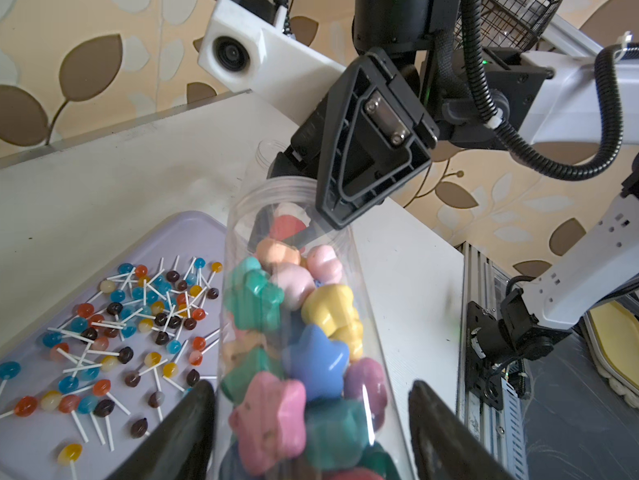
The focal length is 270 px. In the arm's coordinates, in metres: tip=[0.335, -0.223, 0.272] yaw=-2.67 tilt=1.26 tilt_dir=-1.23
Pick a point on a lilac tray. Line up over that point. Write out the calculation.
Lilac tray: pixel (16, 445)
Where the gripper would land: (313, 394)
Gap right in the picture ≈ -0.163 m
Gap up in the picture ≈ 0.013 m (as if seen from straight overhead; perspective puts the point's pixel below the landing spot)
Picture right, in the arm's axes = (cos(yaw), sin(yaw)) = (cos(-2.67), sin(-2.67)) = (-0.891, -0.454)
Picture up, in the arm's axes = (-sin(yaw), cos(yaw)) = (0.454, -0.891)
Move = gap right * picture right + gap up * picture up = -0.163 * (-0.891, -0.454) + 0.013 * (0.454, -0.891) = (0.151, 0.062) m
Target = tip + move = (0.335, -0.223) + (0.151, 0.062) = (0.486, -0.161) m
Distance to move = sqrt(0.151^2 + 0.062^2) = 0.163 m
Lined up to begin with (within 0.02 m)? 0.163 >= 0.02, so no
